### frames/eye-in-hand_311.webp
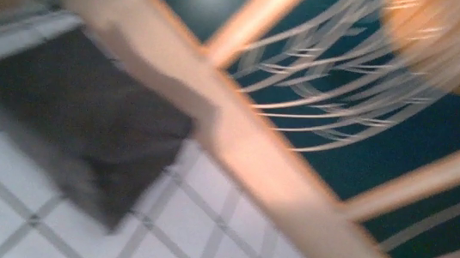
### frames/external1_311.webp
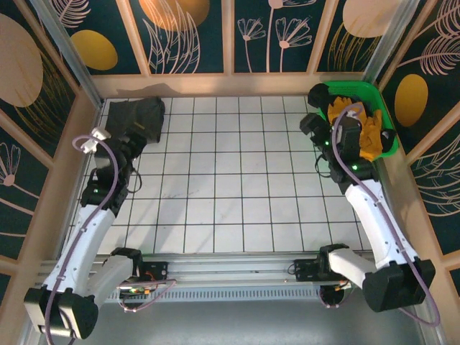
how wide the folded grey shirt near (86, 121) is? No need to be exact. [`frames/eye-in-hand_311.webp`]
Around 216 millimeters

